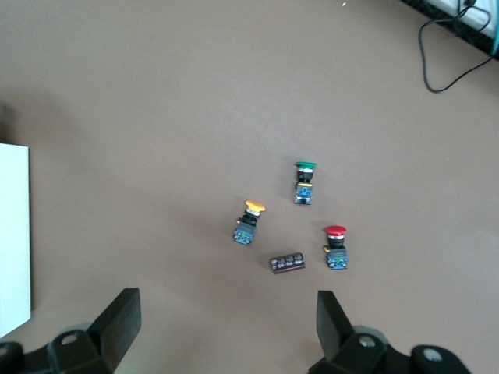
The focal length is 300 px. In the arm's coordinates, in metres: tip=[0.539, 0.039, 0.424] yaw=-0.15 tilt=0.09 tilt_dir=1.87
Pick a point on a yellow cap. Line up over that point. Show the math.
Yellow cap: pixel (253, 206)
Going straight down, the gripper lands at: (251, 211)
Offset right in the image ~ 0.004 m
Offset up in the image ~ 0.011 m
Image right, in the arm's axes = (cos(yaw), sin(yaw)) = (cos(-0.15), sin(-0.15)) = (0.989, -0.149)
Image up, in the arm's axes = (-sin(yaw), cos(yaw)) = (0.149, 0.989)
Move = offset right * image right + offset up * image up = 0.004 * (0.989, -0.149) + 0.011 * (0.149, 0.989) = (0.006, 0.010) m
New position = tip + move = (0.539, 0.039) + (0.006, 0.010) = (0.545, 0.049) m
Distance to move = sqrt(0.006**2 + 0.010**2) = 0.012 m
Lined up already (within 0.02 m)? 0.012 < 0.02, so yes
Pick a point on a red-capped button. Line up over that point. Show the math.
Red-capped button: pixel (331, 230)
Going straight down, the gripper lands at: (251, 211)
Offset right in the image ~ 0.150 m
Offset up in the image ~ -0.037 m
Image right, in the arm's axes = (cos(yaw), sin(yaw)) = (cos(-0.15), sin(-0.15)) = (0.989, -0.149)
Image up, in the arm's axes = (-sin(yaw), cos(yaw)) = (0.149, 0.989)
Move = offset right * image right + offset up * image up = 0.150 * (0.989, -0.149) + (-0.037) * (0.149, 0.989) = (0.143, -0.059) m
New position = tip + move = (0.539, 0.039) + (0.143, -0.059) = (0.682, -0.020) m
Distance to move = sqrt(0.143**2 + (-0.059)**2) = 0.155 m
Lined up already (within 0.02 m)? 0.155 >= 0.02, so no
